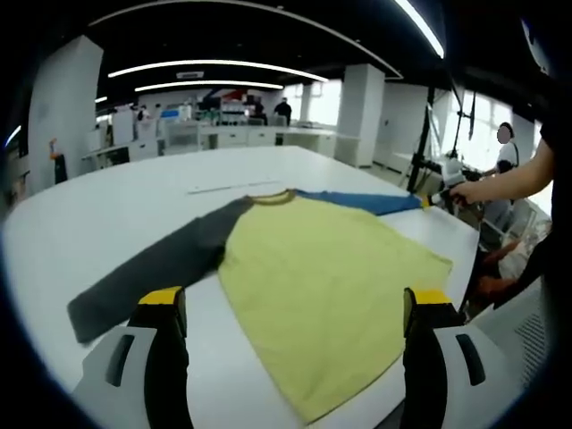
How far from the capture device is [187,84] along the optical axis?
13.864 feet

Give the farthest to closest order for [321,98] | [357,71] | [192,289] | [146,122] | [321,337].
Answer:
[321,98]
[357,71]
[146,122]
[192,289]
[321,337]

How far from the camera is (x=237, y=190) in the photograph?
0.497 m

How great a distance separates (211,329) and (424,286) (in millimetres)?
306

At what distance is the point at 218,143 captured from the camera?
85.74 inches

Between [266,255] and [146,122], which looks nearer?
[266,255]

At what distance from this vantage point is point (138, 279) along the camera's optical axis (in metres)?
0.188

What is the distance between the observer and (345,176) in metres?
0.718

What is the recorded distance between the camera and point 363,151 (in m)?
4.094

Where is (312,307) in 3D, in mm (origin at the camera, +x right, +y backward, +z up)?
(22, -203, -114)

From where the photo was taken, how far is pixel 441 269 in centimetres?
26.4

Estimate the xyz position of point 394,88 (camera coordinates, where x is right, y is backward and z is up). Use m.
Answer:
(2.586, -3.611, 3.140)

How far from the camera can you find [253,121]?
12.041 feet

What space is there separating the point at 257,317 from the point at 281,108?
4.723m

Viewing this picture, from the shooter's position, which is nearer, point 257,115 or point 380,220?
point 380,220

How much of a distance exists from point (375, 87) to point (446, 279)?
15.430 feet

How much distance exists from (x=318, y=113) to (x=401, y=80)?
2.657 m
